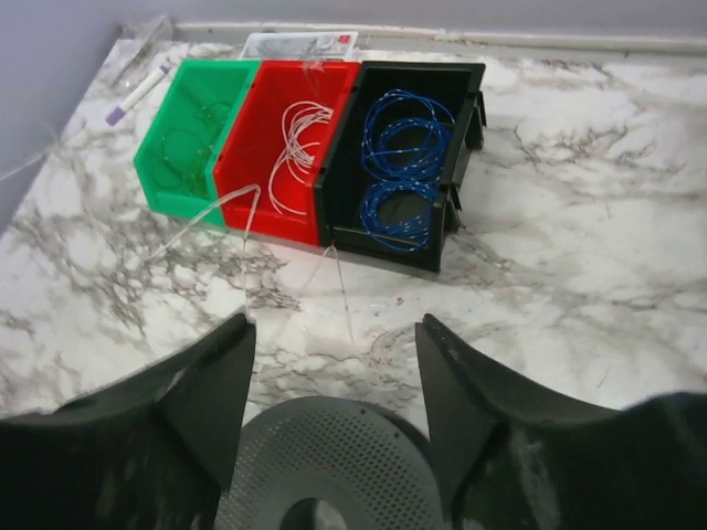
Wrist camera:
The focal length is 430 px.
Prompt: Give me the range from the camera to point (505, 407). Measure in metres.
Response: Approximately 0.07 m

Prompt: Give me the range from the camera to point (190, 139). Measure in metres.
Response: Approximately 0.54 m

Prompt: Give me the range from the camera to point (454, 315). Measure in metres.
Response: Approximately 0.39 m

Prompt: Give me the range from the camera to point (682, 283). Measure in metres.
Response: Approximately 0.33 m

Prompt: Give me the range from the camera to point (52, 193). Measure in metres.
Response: Approximately 0.66 m

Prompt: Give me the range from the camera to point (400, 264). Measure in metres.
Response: Approximately 0.42 m

